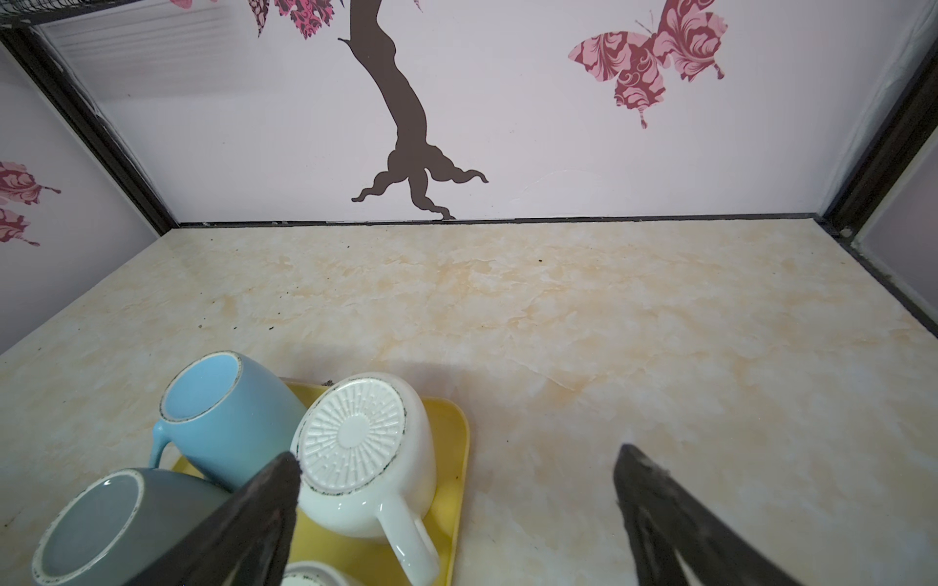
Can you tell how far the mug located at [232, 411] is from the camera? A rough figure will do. 24 cm
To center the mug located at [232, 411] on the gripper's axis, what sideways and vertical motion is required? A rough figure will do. 16 cm left, then 10 cm down
